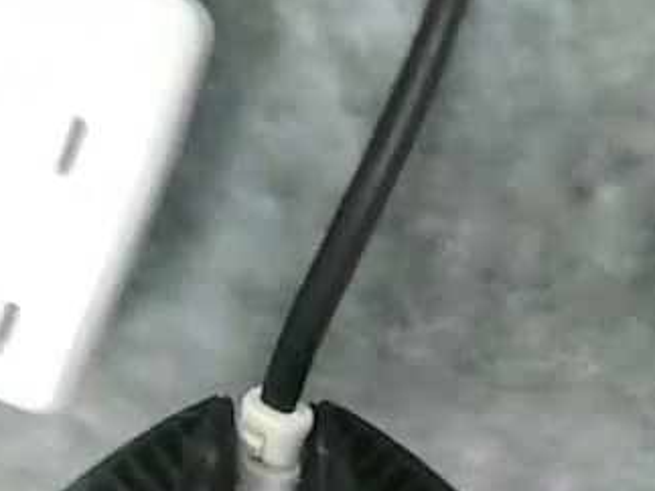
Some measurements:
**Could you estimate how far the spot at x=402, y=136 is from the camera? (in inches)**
4.5

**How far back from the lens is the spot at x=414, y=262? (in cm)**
12.7

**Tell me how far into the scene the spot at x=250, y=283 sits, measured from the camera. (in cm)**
12.8

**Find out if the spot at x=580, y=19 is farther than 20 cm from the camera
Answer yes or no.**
no

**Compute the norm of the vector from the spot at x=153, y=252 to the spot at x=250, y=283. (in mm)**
14

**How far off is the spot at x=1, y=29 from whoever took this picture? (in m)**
0.097

